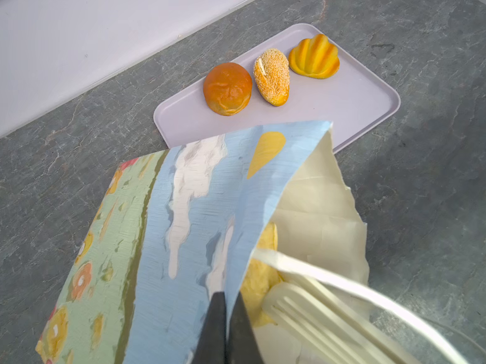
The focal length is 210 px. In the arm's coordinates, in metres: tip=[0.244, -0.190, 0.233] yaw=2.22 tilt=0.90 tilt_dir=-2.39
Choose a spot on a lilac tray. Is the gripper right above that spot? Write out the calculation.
Lilac tray: pixel (352, 99)
Going straight down, the gripper lands at: (239, 294)
Gap right in the image ≈ 0.216 m
Gap up in the image ≈ 0.296 m
Image right, in the arm's axes = (cos(yaw), sin(yaw)) = (cos(2.22), sin(2.22)) = (-0.605, 0.797)
Image up, in the arm's axes = (-sin(yaw), cos(yaw)) = (-0.797, -0.605)
Move = gap right * image right + gap up * image up = 0.216 * (-0.605, 0.797) + 0.296 * (-0.797, -0.605) = (-0.367, -0.007) m
Goal = tip + move = (0.244, -0.190) + (-0.367, -0.007) = (-0.123, -0.197) m
Length of the move = sqrt((-0.367)^2 + (-0.007)^2) = 0.367 m
Lined up (within 0.02 m)? 0.367 >= 0.02, so no
